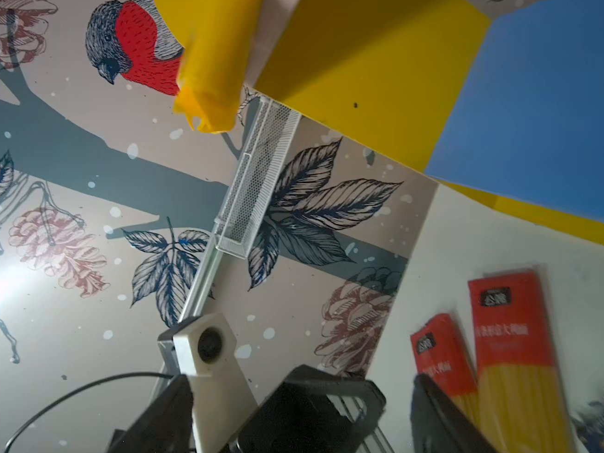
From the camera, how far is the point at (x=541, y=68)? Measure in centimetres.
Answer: The depth is 30.4 centimetres.
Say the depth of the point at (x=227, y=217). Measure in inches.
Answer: It's roughly 21.3 inches from the lens.
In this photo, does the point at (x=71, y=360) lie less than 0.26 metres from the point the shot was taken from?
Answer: Nope.
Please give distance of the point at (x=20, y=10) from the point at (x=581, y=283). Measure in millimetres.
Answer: Straight line: 826 millimetres.
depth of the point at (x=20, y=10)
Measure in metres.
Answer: It's about 0.453 metres away.
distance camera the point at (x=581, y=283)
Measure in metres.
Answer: 0.349 metres, roughly.
